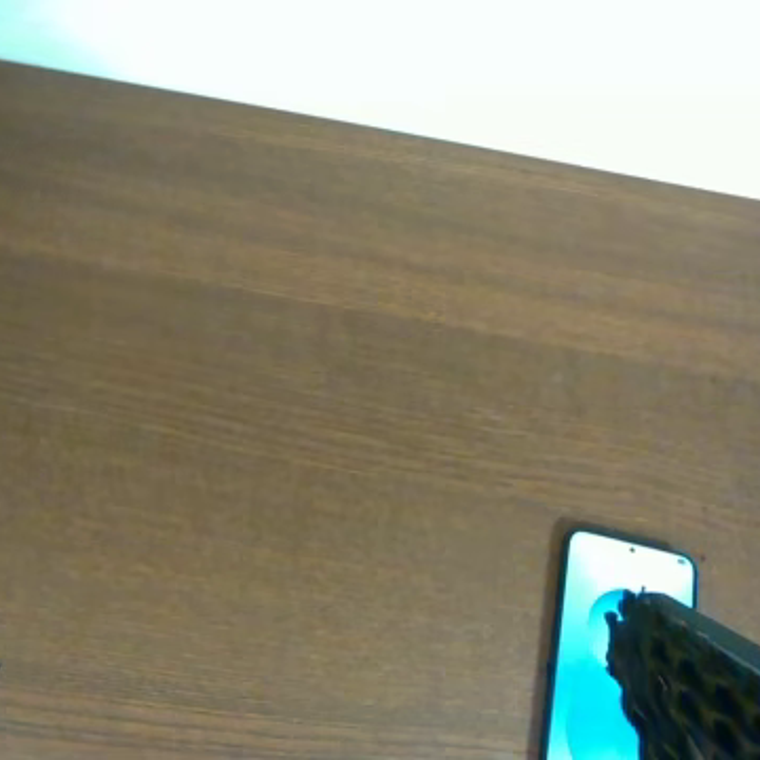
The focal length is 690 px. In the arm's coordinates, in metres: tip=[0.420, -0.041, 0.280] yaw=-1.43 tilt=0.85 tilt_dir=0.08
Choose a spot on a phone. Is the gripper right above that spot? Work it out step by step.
Phone: pixel (613, 562)
Spot straight below the gripper: (268, 655)
Error right in the picture ≈ 0.193 m
Error up in the picture ≈ 0.049 m
Picture right, in the arm's axes = (cos(yaw), sin(yaw)) = (cos(-1.43), sin(-1.43)) = (0.140, -0.990)
Picture up, in the arm's axes = (-sin(yaw), cos(yaw)) = (0.990, 0.140)
Move = error right × picture right + error up × picture up = 0.193 × (0.140, -0.990) + 0.049 × (0.990, 0.140) = (0.076, -0.184) m
Goal = tip + move = (0.420, -0.041) + (0.076, -0.184) = (0.496, -0.225) m
Distance to move = √(0.076² + (-0.184)²) = 0.199 m
Lined up (within 0.02 m)? 0.199 ≥ 0.02, so no
